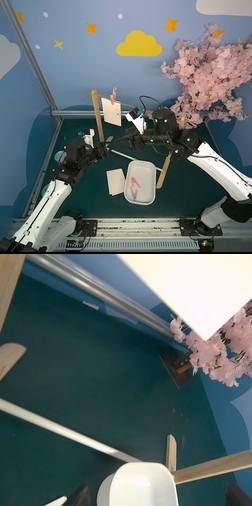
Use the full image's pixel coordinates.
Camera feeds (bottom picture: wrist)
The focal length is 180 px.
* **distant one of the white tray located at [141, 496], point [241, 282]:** white tray located at [141, 496]
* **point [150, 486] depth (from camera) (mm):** 390
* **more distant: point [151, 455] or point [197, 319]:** point [151, 455]
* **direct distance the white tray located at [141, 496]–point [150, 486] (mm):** 28
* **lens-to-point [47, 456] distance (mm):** 314
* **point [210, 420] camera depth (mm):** 682
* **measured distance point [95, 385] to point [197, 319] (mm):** 320
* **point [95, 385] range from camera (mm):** 421
